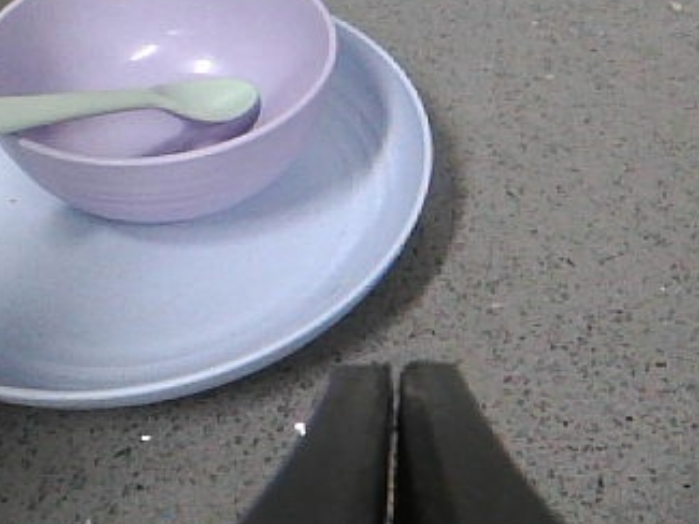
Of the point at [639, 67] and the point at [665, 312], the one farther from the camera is the point at [639, 67].
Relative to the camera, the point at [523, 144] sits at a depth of 43 centimeters.
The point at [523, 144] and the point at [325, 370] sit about 14 centimeters from each other.
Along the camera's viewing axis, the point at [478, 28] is 49 centimeters out.
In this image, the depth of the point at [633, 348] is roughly 36 centimeters.
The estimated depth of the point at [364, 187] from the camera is 41 centimeters.
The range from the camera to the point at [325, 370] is 36 centimeters.
